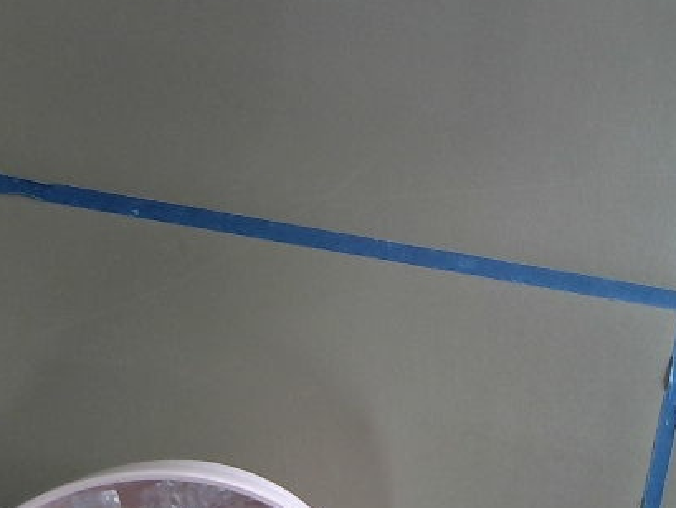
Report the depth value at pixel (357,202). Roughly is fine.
0.39 meters.
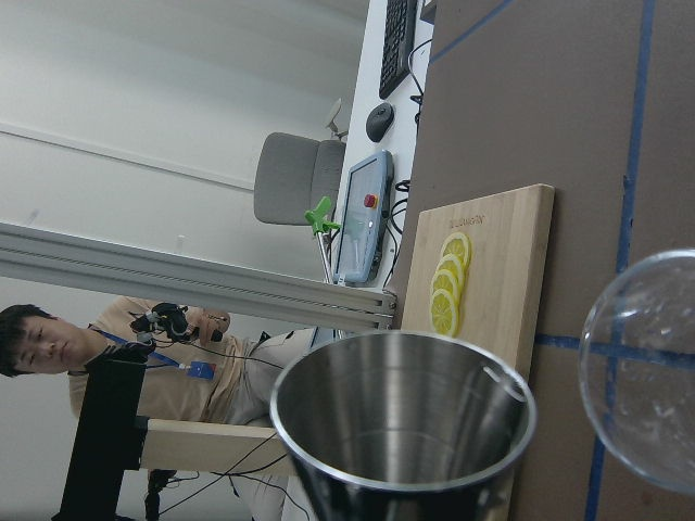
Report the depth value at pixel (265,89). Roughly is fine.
2.72 meters.
